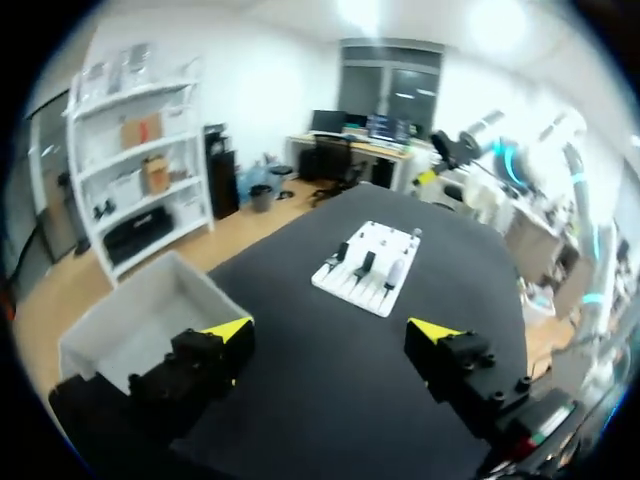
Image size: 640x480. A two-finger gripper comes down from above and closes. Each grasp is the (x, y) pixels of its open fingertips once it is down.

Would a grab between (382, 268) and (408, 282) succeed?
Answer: Yes

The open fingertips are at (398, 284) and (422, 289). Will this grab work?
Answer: No

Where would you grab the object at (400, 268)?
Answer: [[382, 272], [403, 283]]

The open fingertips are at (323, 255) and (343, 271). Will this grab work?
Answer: Yes

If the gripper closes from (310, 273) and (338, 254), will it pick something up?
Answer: No

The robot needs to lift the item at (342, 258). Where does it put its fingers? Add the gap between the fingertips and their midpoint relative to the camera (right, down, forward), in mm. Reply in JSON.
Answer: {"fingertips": [[330, 253], [350, 264]], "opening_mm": 53, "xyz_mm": [23, 30, 440]}

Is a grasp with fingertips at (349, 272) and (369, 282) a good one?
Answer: Yes

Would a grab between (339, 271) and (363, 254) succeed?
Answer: No

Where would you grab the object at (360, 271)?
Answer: [[351, 263], [377, 277]]

